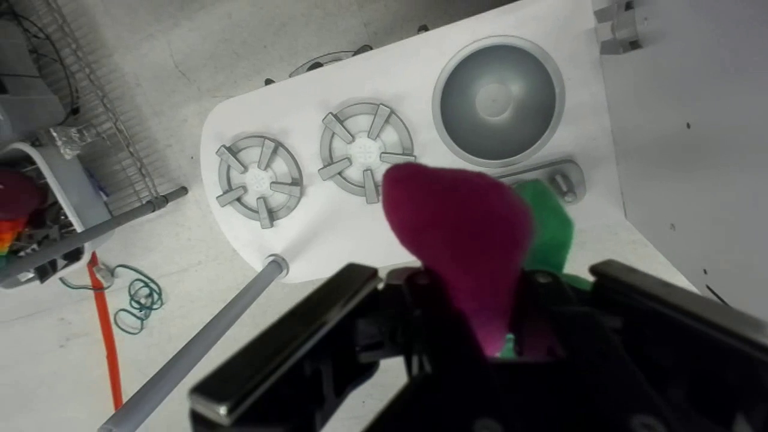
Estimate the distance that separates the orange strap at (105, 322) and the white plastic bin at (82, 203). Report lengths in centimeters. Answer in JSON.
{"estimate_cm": 59.3}
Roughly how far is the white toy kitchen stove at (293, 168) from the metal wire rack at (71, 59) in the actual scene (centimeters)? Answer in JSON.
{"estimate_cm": 87.8}
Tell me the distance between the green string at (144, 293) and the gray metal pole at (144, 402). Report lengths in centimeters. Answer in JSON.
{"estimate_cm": 107.3}
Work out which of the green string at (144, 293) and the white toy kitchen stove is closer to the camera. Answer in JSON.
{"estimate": "white toy kitchen stove"}
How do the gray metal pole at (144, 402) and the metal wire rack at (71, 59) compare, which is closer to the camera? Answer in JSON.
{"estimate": "gray metal pole"}
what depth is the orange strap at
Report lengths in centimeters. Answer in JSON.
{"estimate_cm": 142.3}
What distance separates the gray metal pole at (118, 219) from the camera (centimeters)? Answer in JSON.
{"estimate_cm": 97.2}
